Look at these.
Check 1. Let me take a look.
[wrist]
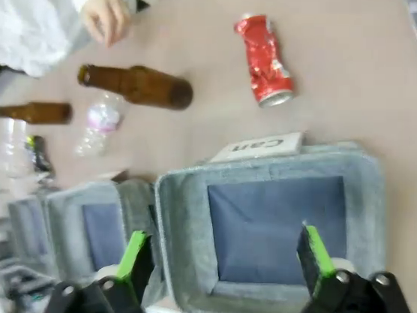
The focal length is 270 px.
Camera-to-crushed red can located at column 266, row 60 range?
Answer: 336 millimetres
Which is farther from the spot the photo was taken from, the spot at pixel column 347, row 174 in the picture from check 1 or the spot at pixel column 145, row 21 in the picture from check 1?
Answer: the spot at pixel column 145, row 21 in the picture from check 1
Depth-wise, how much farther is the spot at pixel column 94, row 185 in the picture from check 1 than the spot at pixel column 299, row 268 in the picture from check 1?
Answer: 80 millimetres
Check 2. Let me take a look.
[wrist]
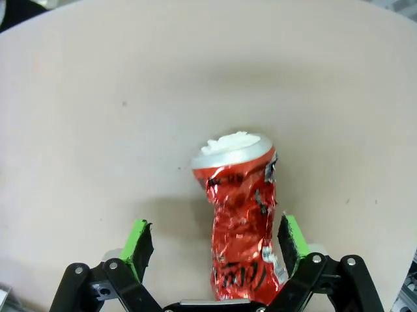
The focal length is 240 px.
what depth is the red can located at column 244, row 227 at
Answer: 140 millimetres
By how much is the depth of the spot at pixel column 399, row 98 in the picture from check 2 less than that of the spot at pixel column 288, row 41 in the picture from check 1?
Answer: 193 millimetres
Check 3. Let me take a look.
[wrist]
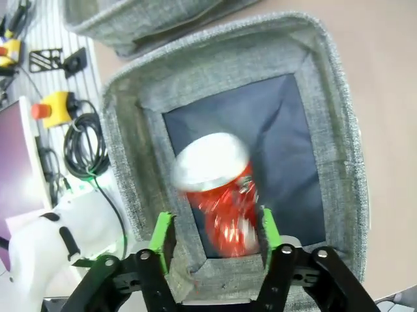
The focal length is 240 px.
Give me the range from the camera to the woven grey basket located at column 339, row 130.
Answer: 195 millimetres
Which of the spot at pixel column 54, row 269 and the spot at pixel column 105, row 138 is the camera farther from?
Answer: the spot at pixel column 54, row 269
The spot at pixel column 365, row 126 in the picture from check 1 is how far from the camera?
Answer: 310 millimetres
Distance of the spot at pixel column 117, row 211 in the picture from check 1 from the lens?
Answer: 525 millimetres
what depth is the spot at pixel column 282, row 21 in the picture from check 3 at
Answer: 162 millimetres
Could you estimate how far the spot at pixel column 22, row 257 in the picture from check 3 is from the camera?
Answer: 276 millimetres
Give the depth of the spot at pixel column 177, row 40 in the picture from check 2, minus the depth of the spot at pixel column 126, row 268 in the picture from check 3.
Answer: 66 millimetres
